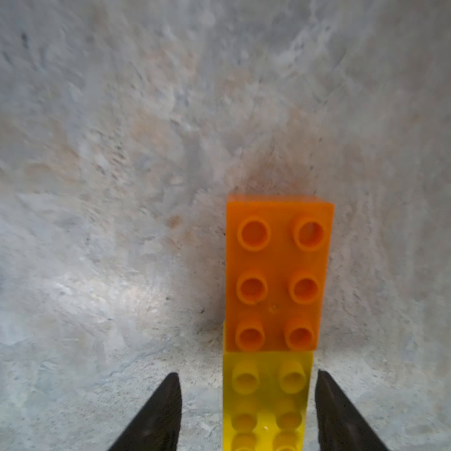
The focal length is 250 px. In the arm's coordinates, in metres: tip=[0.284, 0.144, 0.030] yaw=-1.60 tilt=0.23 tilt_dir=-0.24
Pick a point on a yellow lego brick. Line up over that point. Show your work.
Yellow lego brick: at (267, 378)
Where the gripper would land: (247, 381)
Offset right in the image ~ 0.007 m
Offset up in the image ~ 0.007 m
Image right, in the arm's axes = (cos(yaw), sin(yaw)) = (cos(-1.60), sin(-1.60)) = (-0.029, -1.000)
Image up, in the arm's axes = (-sin(yaw), cos(yaw)) = (1.000, -0.029)
Move = offset right * image right + offset up * image up = 0.007 * (-0.029, -1.000) + 0.007 * (1.000, -0.029) = (0.007, -0.007) m
Goal = tip + move = (0.284, 0.144) + (0.007, -0.007) = (0.291, 0.137) m
Length of the move = sqrt(0.007**2 + (-0.007)**2) = 0.010 m
Already lined up (within 0.02 m)? 0.010 < 0.02, so yes
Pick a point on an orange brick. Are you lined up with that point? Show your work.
Orange brick: at (276, 227)
Where the gripper would land: (247, 381)
Offset right in the image ~ 0.008 m
Offset up in the image ~ 0.056 m
Image right, in the arm's axes = (cos(yaw), sin(yaw)) = (cos(-1.60), sin(-1.60)) = (-0.029, -1.000)
Image up, in the arm's axes = (-sin(yaw), cos(yaw)) = (1.000, -0.029)
Move = offset right * image right + offset up * image up = 0.008 * (-0.029, -1.000) + 0.056 * (1.000, -0.029) = (0.056, -0.010) m
Goal = tip + move = (0.284, 0.144) + (0.056, -0.010) = (0.340, 0.134) m
Length of the move = sqrt(0.056**2 + (-0.010)**2) = 0.057 m
Lined up (within 0.02 m)? 0.057 >= 0.02, so no
